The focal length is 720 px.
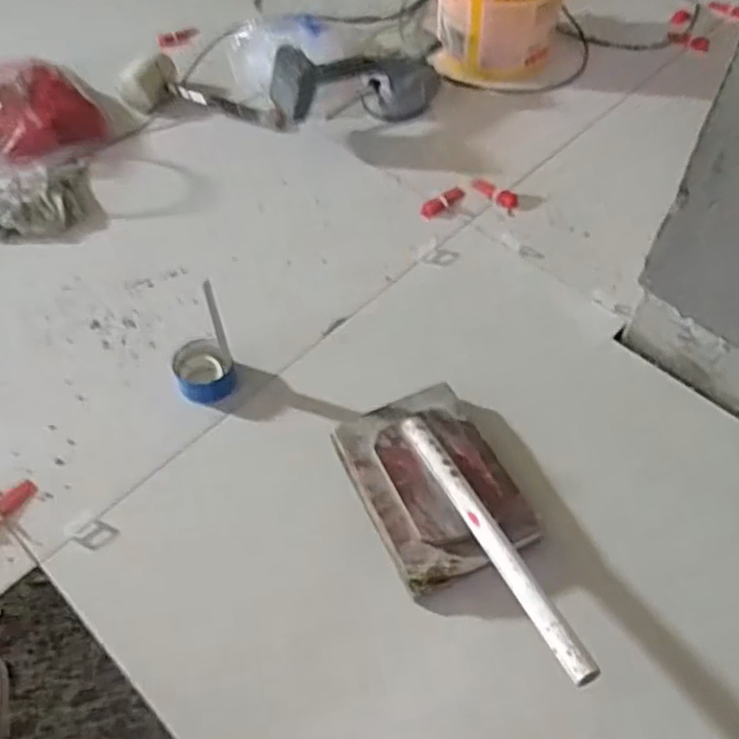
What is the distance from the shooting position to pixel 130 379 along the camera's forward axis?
966mm

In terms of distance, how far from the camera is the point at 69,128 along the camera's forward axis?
1236 millimetres

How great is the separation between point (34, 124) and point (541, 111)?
2.856 feet

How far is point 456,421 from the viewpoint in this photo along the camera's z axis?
855 mm

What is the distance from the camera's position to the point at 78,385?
96.1cm

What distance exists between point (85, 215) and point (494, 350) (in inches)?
27.13

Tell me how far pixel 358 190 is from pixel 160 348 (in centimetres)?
40.4

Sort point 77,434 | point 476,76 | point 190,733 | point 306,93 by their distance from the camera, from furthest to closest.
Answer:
point 476,76, point 306,93, point 77,434, point 190,733

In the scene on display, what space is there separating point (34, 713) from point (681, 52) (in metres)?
1.48

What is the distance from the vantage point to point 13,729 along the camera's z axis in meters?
0.71

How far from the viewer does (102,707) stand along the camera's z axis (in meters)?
0.72

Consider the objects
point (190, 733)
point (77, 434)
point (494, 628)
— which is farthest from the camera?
point (77, 434)

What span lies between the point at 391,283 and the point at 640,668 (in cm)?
58.8

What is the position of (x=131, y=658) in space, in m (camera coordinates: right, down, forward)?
(-0.249, 0.302, 0.756)

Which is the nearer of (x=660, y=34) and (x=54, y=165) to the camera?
(x=54, y=165)

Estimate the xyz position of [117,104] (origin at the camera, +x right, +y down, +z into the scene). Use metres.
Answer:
(-0.450, -0.473, 1.291)

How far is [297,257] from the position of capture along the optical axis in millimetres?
1090

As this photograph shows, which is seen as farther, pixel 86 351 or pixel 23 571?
pixel 86 351

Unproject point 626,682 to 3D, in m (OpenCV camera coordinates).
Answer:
(0.269, 0.327, 0.757)

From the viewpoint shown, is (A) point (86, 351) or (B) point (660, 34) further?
(B) point (660, 34)

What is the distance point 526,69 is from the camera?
1.32 m

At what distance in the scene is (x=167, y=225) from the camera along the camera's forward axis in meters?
1.14

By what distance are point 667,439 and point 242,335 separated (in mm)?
563
